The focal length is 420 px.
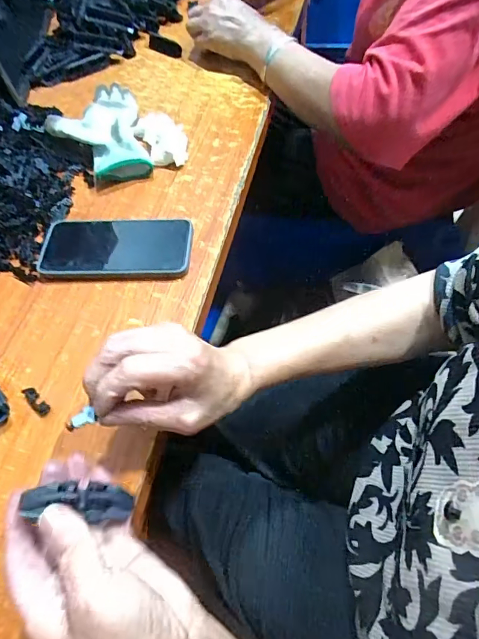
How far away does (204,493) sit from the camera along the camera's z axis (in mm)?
471

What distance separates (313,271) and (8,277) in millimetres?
714

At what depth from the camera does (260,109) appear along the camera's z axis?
0.601 m

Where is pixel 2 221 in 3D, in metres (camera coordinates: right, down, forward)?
(-0.273, -0.113, 0.484)

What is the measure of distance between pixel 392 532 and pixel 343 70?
20.06 inches

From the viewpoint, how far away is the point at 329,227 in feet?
3.015

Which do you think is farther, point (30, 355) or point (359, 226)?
point (359, 226)

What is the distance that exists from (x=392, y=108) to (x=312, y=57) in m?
0.142

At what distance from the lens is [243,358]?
13.90 inches

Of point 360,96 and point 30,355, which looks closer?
point 30,355

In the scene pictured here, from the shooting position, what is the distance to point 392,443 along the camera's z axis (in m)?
0.374

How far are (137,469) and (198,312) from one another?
0.520 feet

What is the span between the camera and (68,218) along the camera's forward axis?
0.512m

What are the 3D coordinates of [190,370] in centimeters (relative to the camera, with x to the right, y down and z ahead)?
(-3.4, 3.5, 29.0)

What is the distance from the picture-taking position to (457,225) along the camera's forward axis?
2.811 feet

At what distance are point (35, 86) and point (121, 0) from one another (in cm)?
21.6

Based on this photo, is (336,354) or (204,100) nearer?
(336,354)

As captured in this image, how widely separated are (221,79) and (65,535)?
638mm

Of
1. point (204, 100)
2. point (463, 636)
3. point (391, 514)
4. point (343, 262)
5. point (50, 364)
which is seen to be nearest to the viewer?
point (463, 636)

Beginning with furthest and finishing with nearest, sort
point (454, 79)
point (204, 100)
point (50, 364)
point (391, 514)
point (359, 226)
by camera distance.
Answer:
point (359, 226) > point (204, 100) > point (454, 79) > point (50, 364) > point (391, 514)

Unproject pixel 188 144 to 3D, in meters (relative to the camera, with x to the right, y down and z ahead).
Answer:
(-0.069, -0.236, 0.565)

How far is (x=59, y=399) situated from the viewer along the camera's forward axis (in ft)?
1.272

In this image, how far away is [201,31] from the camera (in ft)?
2.098
